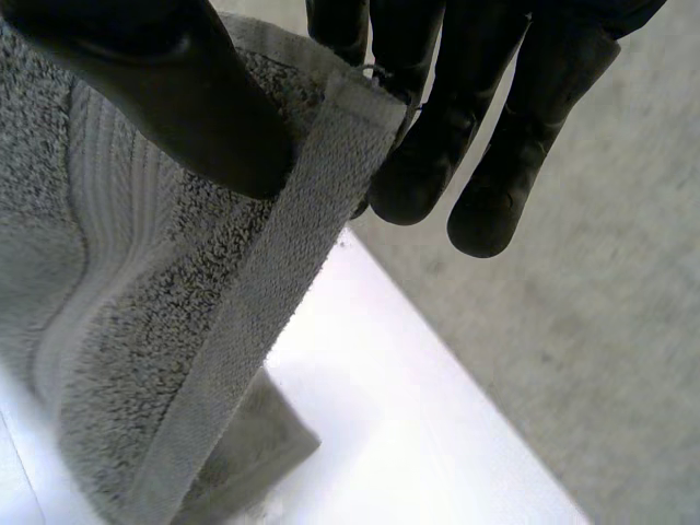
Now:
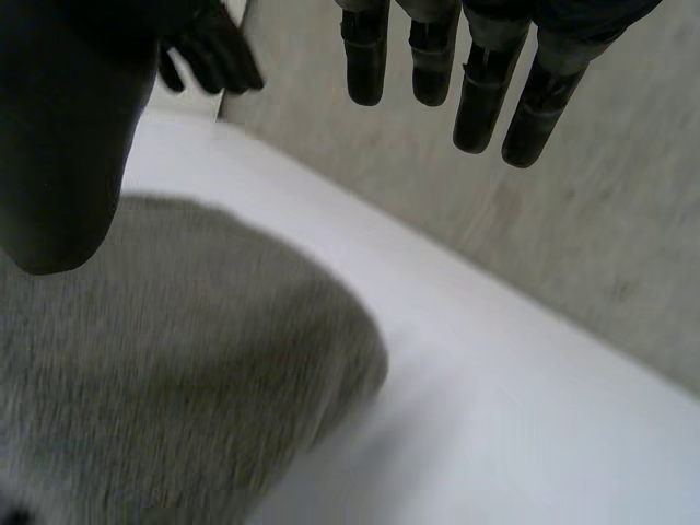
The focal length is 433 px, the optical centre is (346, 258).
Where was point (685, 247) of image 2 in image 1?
[480, 257]
